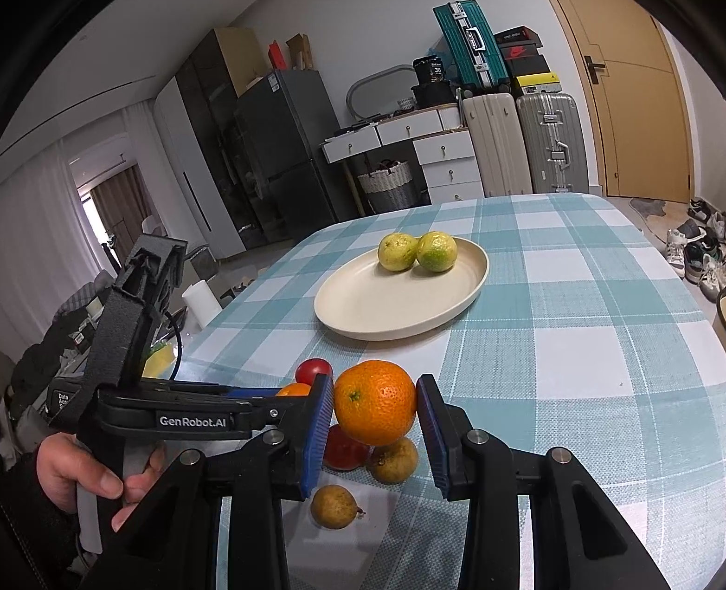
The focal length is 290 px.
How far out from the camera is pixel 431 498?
0.127 m

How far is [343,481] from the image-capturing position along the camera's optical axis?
0.508ft

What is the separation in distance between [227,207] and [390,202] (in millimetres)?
1822

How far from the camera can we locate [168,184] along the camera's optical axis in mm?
2618

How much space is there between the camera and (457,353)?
0.219m

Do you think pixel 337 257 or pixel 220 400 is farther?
pixel 337 257

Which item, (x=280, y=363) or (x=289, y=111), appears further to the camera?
(x=289, y=111)

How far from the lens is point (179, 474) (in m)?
0.053

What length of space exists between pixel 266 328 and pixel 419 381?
301mm

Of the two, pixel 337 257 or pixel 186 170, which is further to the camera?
pixel 186 170

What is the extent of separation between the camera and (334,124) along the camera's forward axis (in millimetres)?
2019

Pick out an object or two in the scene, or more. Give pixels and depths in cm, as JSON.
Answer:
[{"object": "cream plate", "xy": [402, 314], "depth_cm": 28.8}, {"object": "checked cloth", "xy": [569, 365], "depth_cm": 16.3}, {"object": "green citrus", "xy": [436, 251], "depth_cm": 30.3}, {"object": "yellow fruit", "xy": [396, 251], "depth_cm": 34.1}]

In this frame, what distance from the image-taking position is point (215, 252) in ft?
10.365

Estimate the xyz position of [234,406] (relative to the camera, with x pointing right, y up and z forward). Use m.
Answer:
(-0.066, -0.055, 0.126)

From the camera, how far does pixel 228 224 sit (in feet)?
9.000

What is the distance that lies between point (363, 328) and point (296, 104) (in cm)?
202.7

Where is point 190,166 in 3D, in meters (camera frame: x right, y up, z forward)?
(-1.899, 1.441, 2.483)

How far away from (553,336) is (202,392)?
0.284 metres
